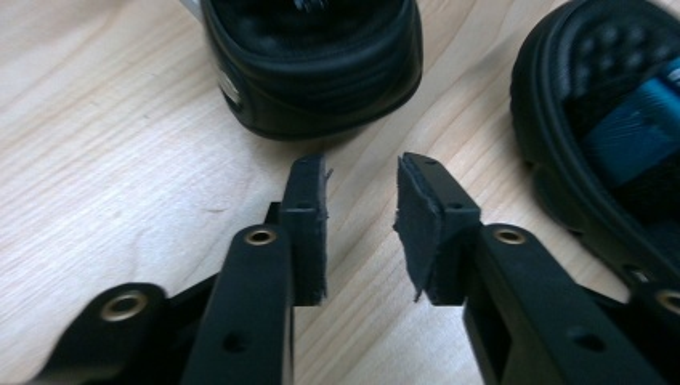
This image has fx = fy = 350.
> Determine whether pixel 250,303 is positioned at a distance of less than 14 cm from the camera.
Yep
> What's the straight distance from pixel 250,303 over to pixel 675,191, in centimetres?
~12.3 cm
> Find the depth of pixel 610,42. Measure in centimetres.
Somewhere near 11.9 cm.
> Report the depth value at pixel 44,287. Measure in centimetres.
The depth is 11.9 cm.
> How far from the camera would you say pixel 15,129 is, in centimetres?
Somewhere near 13.6 cm.
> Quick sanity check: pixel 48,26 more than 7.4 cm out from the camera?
Yep
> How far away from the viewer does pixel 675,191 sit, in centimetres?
Looks like 10.1 cm.
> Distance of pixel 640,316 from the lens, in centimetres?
Its depth is about 6.0 cm.
